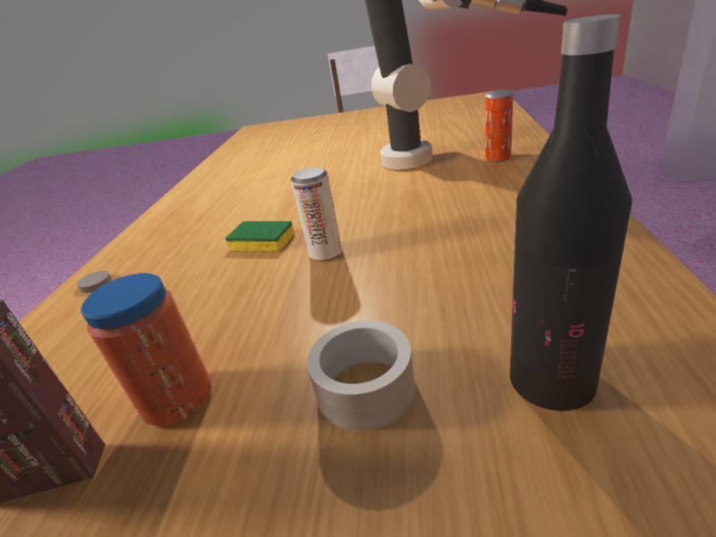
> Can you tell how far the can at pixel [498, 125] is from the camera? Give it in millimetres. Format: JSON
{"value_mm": 871}
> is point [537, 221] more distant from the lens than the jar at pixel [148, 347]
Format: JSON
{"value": false}
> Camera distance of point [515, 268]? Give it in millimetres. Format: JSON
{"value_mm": 356}
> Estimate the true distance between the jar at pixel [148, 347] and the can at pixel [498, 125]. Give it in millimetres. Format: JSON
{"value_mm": 758}
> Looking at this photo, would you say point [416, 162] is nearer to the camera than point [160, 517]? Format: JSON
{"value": false}
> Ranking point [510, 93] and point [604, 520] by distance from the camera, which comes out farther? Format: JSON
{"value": "point [510, 93]"}
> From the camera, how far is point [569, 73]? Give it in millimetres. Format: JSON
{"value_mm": 270}
